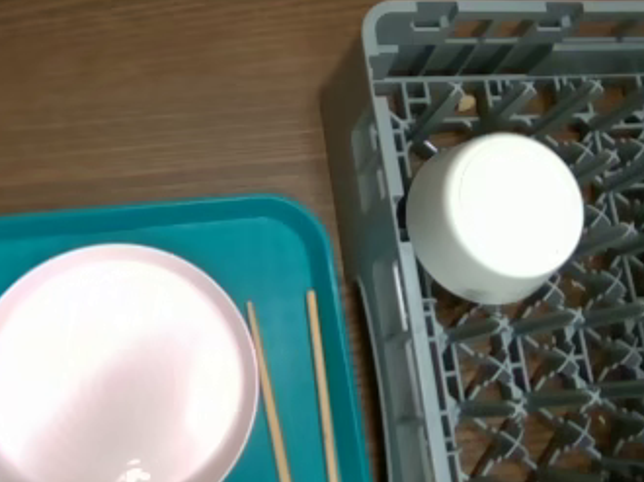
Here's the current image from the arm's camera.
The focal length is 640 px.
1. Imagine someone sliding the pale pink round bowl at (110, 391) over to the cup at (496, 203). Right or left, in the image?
Right.
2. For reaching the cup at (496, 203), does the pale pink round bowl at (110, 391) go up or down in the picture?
Up.
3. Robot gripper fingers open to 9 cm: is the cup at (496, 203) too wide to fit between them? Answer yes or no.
Yes.
